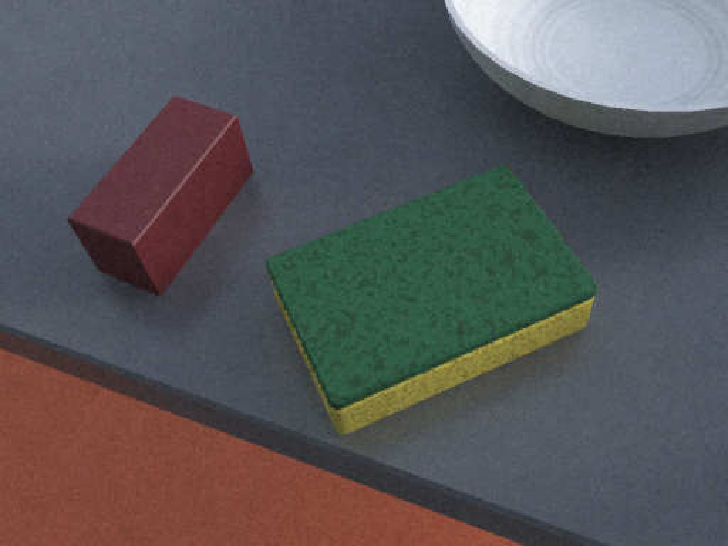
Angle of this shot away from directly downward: 35 degrees
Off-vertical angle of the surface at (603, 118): 21 degrees
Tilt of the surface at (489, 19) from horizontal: 41 degrees
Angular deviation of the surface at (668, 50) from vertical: 90 degrees
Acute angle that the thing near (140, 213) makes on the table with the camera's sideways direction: 63 degrees
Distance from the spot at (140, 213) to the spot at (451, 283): 12.1 centimeters
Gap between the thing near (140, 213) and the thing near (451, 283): 4.5 centimeters
